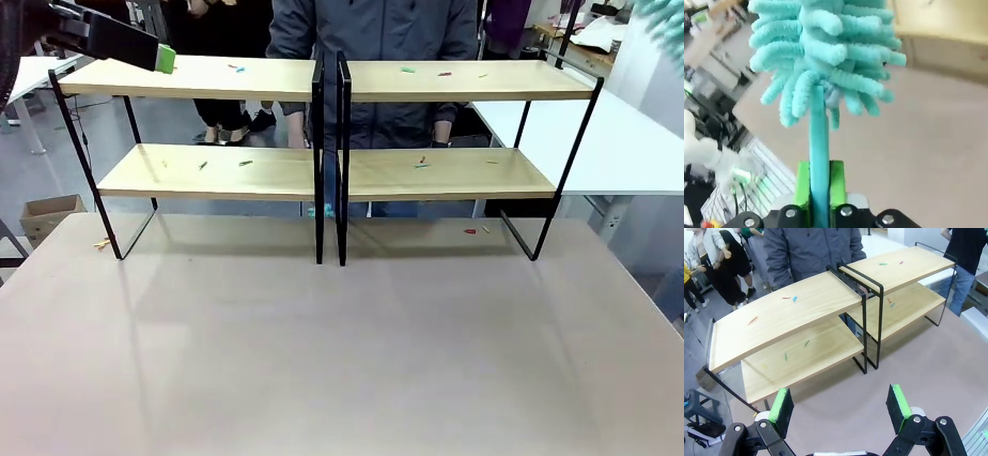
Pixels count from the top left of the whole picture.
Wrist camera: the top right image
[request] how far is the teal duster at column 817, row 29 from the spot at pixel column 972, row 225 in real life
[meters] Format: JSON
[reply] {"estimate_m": 0.483}
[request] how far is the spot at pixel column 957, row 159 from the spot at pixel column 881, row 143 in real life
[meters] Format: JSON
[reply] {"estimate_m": 0.195}
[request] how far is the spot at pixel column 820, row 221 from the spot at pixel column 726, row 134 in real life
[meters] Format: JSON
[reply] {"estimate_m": 2.545}
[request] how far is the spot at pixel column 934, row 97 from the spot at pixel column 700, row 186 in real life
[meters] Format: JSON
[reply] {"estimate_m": 2.220}
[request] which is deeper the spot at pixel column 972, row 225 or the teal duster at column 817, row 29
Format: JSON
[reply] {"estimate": "spot at pixel column 972, row 225"}
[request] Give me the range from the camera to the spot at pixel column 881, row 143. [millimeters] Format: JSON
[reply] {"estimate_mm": 624}
